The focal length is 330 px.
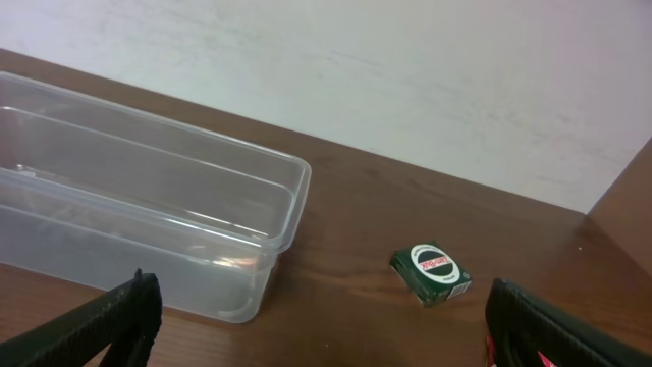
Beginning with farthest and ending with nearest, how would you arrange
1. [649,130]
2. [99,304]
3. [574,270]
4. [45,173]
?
[649,130]
[574,270]
[45,173]
[99,304]

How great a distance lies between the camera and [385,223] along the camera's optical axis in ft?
1.45

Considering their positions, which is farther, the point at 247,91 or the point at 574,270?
the point at 247,91

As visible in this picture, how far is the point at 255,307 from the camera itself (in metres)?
0.25

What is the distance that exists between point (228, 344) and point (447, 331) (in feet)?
0.67

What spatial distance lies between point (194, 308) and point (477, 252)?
362mm

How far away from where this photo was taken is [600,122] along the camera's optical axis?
1.857ft

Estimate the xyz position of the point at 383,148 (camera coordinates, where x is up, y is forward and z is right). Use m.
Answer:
(0.063, 0.618, 0.113)

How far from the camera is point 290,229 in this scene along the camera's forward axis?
9.21 inches

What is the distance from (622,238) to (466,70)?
40.9 cm

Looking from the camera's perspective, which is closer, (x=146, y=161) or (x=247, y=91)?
(x=146, y=161)

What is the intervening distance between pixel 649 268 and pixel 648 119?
0.25 m

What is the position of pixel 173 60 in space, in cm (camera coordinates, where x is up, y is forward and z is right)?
(20.8, 56.4, -25.6)

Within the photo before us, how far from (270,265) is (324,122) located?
41.7 cm

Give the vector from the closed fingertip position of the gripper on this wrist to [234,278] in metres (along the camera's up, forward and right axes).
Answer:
(-0.033, 0.136, -0.062)

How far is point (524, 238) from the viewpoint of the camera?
0.51 m

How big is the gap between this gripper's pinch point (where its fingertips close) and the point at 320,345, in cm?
19.9

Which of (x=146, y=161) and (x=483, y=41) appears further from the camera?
(x=483, y=41)

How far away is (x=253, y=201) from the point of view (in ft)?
1.10

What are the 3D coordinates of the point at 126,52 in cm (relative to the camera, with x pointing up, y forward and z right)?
(22.2, 56.3, -33.7)

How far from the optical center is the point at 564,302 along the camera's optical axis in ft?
1.32

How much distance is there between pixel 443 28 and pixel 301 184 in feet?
1.27

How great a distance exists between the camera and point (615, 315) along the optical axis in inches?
16.09

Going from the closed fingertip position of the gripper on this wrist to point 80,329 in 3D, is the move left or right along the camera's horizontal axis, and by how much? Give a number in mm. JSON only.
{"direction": "left", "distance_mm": 49}

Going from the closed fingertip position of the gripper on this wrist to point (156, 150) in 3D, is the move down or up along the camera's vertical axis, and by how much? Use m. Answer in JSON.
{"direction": "up", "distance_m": 0.065}

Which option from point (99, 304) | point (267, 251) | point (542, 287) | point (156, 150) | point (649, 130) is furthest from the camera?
point (649, 130)

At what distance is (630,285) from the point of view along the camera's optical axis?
0.48 m
